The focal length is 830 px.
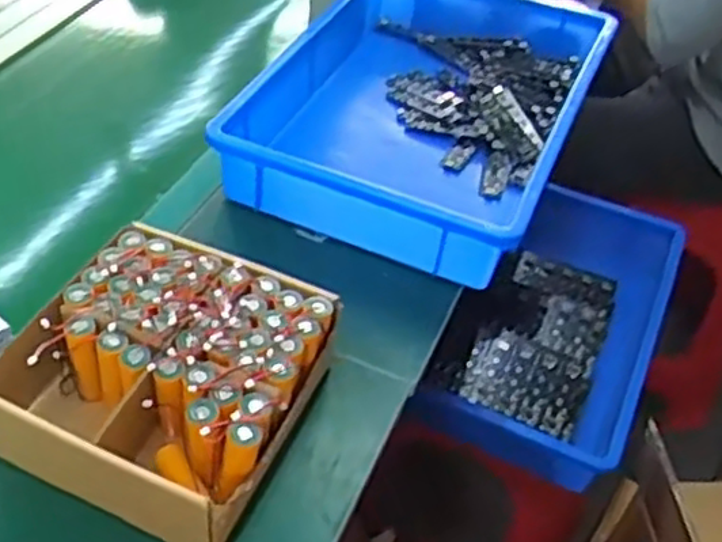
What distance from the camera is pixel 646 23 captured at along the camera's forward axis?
1.23 metres

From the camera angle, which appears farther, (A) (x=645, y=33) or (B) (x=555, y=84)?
(A) (x=645, y=33)

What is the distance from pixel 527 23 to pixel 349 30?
21.5cm

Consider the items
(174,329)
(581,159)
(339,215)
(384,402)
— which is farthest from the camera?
(581,159)

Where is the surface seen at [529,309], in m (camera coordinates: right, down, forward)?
(0.209, 0.049, 1.076)

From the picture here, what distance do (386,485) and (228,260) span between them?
0.69 meters

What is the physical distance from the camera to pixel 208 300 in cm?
58.6

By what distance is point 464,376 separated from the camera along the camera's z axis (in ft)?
3.12

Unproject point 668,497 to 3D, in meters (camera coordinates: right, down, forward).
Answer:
(0.281, 0.211, 0.801)

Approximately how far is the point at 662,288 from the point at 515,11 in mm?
391

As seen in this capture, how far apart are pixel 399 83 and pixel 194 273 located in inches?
18.18

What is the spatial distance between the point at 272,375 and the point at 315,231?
0.813ft

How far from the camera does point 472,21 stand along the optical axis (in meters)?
1.05

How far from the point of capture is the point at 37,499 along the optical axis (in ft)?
1.77

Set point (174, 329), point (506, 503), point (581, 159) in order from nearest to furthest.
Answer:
point (174, 329) < point (506, 503) < point (581, 159)

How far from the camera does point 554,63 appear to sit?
1020 millimetres

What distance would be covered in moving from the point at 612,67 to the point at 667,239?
46.5 cm

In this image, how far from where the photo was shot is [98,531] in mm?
529

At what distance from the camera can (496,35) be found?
1048 millimetres

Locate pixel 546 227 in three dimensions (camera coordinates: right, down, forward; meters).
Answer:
(0.295, -0.069, 1.389)

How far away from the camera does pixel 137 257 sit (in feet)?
2.00

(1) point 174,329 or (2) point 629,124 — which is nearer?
(1) point 174,329

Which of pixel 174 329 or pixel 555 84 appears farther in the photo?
pixel 555 84
